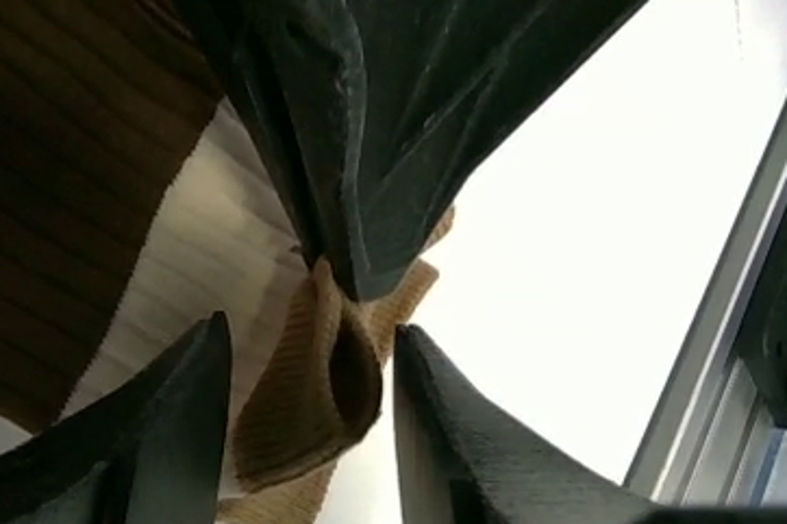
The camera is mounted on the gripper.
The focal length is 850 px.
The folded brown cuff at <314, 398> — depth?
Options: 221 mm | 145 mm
145 mm
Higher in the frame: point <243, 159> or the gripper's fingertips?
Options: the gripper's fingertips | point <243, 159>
point <243, 159>
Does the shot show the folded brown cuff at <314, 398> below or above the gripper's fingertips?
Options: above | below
below
